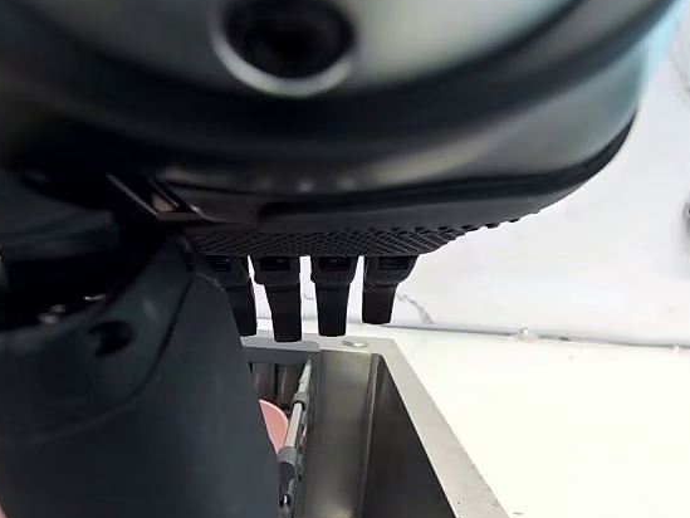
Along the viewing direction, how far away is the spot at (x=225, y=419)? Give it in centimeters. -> Maybe 6.8 cm.
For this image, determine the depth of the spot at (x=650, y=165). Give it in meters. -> That's 0.537 m.
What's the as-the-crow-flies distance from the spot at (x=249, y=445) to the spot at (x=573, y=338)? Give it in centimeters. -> approx 62.8 cm
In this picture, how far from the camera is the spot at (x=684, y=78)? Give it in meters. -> I'd estimate 0.519 m.
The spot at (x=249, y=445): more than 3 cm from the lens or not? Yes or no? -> yes
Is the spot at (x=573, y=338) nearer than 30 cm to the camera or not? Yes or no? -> no
